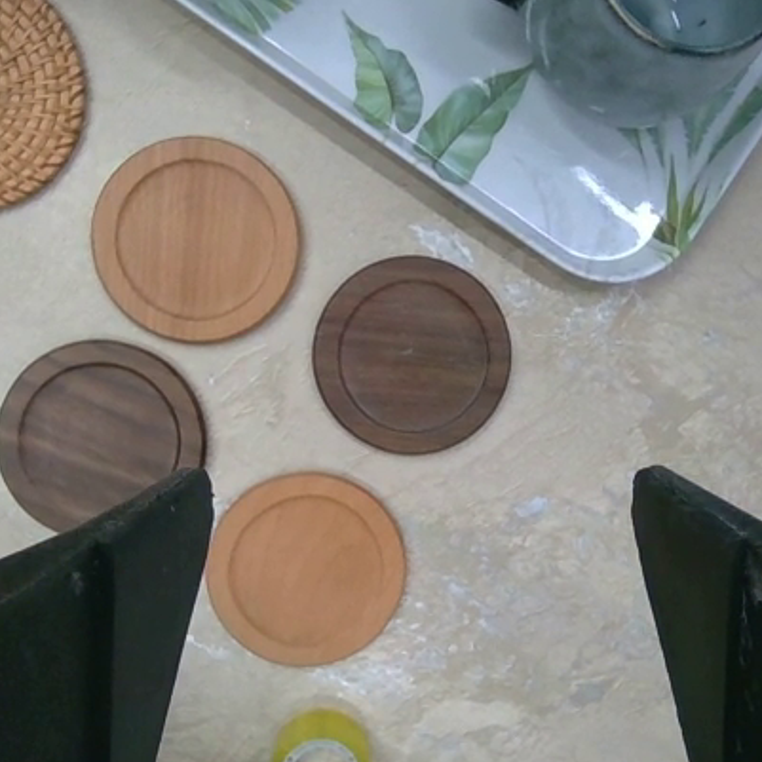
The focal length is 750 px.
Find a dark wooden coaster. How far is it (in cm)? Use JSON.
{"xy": [99, 420], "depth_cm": 32.9}
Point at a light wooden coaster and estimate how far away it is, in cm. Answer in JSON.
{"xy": [196, 228], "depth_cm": 32.8}
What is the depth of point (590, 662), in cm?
36.3
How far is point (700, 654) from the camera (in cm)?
11.4
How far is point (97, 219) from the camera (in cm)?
32.4
